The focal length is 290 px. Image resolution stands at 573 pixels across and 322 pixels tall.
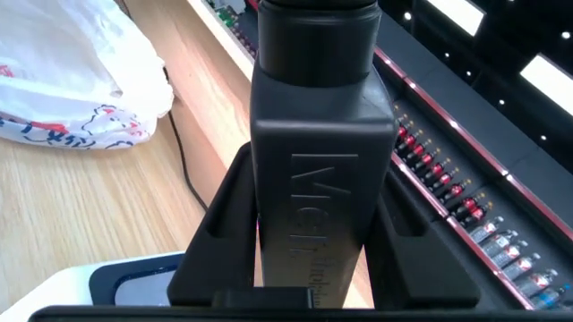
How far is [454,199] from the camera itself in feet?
5.499

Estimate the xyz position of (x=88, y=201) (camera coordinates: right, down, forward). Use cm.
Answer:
(-16.1, 3.3, 24.0)

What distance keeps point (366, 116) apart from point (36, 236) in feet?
0.734

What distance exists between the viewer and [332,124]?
0.068 meters

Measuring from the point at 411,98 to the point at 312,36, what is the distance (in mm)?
1985

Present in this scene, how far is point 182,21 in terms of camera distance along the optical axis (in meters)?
0.680

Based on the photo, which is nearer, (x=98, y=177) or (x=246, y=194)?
(x=246, y=194)

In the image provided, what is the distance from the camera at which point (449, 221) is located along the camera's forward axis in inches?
65.33

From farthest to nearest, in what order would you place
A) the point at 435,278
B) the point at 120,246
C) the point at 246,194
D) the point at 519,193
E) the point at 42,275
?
1. the point at 519,193
2. the point at 120,246
3. the point at 42,275
4. the point at 246,194
5. the point at 435,278

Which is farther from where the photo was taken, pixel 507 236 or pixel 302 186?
pixel 507 236

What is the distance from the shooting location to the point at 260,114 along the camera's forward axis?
0.069 meters

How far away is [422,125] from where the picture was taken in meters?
1.805

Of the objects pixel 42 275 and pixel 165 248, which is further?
pixel 165 248

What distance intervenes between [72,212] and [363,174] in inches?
9.24

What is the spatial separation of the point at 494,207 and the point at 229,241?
1.966 metres

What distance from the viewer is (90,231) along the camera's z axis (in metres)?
0.223

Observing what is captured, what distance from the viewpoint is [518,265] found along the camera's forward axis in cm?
155.3

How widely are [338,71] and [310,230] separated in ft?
0.157

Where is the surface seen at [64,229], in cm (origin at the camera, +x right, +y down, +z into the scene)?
(-15.6, 4.8, 20.7)

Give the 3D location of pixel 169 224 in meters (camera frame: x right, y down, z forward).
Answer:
(-0.118, 0.065, 0.301)

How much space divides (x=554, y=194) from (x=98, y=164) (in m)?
2.074

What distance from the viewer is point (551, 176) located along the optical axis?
1.594 metres

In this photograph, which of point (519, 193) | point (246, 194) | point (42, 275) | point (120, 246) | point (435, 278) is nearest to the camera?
point (435, 278)
